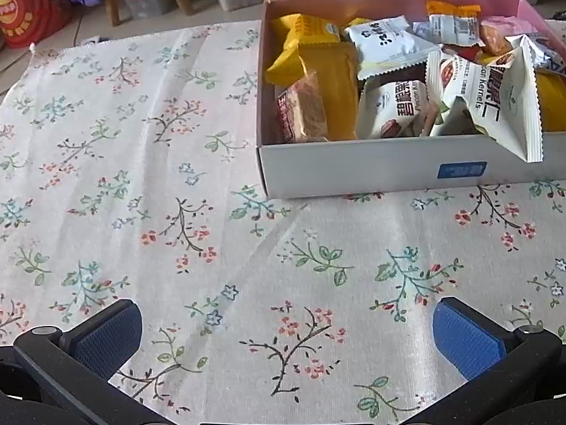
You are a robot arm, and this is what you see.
if the fingers only open to 10 cm, is the white snack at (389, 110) narrow enough for them? Return JSON. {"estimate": true}
camera frame: the location of the white snack at (389, 110) relative to the pink box at (409, 162), as left/right, up/down, forward/back distances? Measure in cm. Positive means right and up and forward. Return JSON. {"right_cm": -1.0, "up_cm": 3.2, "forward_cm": 0.7}
